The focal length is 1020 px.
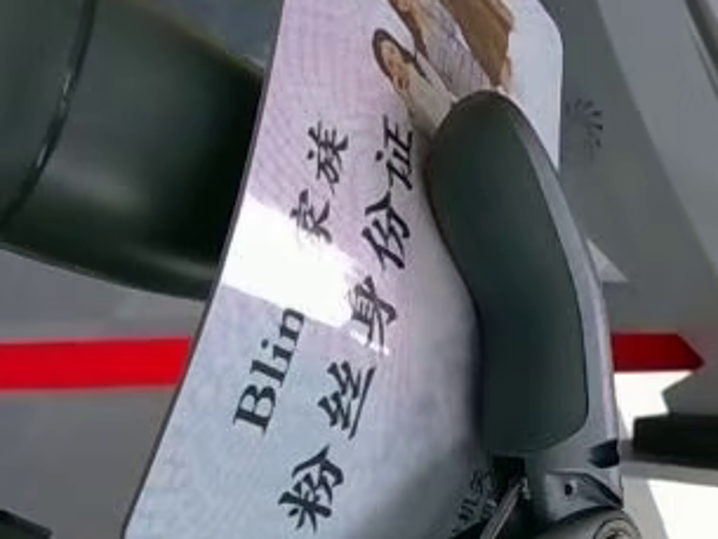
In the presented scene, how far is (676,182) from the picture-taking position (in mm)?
1209

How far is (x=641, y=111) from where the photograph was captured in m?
1.25

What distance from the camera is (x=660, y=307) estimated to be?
1207 mm

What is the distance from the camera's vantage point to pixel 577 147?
1.33 m
